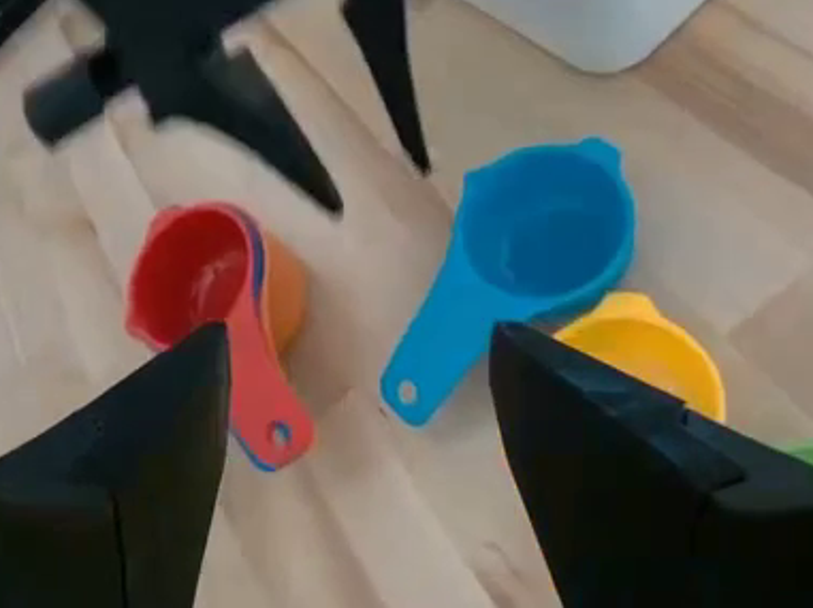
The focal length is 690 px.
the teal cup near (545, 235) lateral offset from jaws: 10.0 cm to the right
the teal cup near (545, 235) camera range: 31.9 cm
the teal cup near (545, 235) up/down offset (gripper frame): 5.9 cm down
